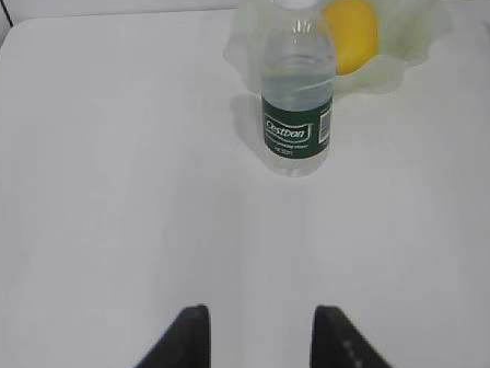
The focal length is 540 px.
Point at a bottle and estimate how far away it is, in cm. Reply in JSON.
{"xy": [299, 67], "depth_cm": 39.8}
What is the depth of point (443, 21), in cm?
53.5
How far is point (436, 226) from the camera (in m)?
0.43
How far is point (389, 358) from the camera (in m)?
0.36
